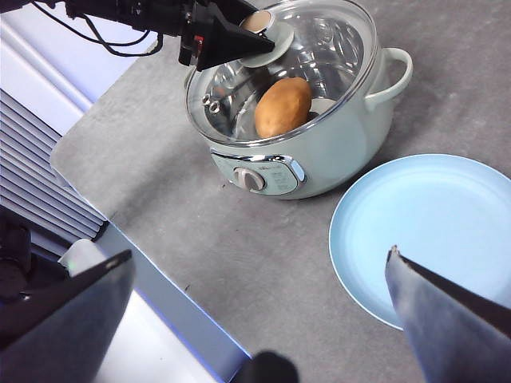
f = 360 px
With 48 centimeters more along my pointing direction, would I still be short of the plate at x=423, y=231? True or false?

False

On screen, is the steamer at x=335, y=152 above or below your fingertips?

Above

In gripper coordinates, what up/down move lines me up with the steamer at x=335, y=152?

Down by 1.3 inches

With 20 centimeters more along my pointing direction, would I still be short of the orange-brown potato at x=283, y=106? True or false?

True

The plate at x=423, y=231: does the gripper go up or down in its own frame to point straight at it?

Down

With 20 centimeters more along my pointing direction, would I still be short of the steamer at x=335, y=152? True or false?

True

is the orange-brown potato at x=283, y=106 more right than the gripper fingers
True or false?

True

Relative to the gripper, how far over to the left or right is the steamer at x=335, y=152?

Right by 3.3 inches

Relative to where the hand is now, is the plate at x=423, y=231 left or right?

Right

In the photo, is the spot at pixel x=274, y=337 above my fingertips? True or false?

False

